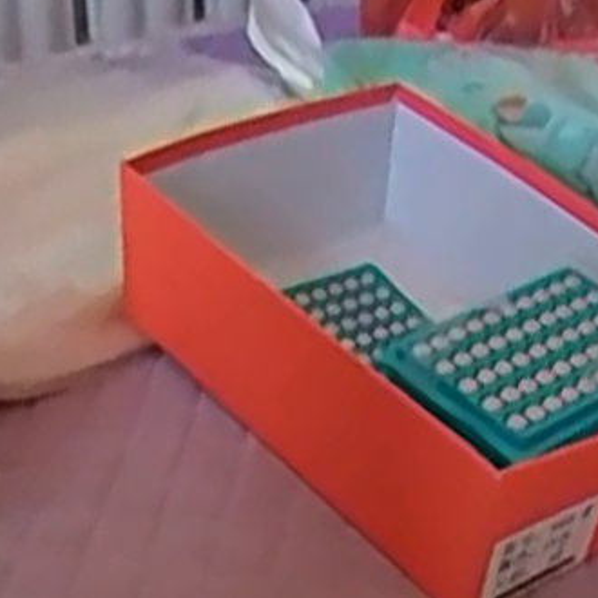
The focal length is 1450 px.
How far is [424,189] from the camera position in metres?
0.89

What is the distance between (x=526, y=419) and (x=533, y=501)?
38 mm

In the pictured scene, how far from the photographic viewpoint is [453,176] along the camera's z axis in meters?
0.86

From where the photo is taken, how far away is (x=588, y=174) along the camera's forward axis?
35.59 inches

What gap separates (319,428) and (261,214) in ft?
1.05

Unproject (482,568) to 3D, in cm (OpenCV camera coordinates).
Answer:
(8.2, 12.1, 64.2)

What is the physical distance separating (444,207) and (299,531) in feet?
0.83

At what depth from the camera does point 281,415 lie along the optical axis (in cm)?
72.0

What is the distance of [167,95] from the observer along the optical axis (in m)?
0.93

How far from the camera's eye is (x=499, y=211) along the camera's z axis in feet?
2.75

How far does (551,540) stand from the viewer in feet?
2.13

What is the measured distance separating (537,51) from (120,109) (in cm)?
27.6

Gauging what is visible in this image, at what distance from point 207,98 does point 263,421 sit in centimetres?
25.2

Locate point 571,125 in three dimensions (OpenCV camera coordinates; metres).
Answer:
(0.167, -0.106, 0.890)

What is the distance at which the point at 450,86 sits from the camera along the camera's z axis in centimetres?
94.7

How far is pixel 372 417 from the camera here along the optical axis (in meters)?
0.66

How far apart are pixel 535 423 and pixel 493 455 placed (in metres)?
0.03

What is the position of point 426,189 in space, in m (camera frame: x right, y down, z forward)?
(0.077, -0.066, 0.886)
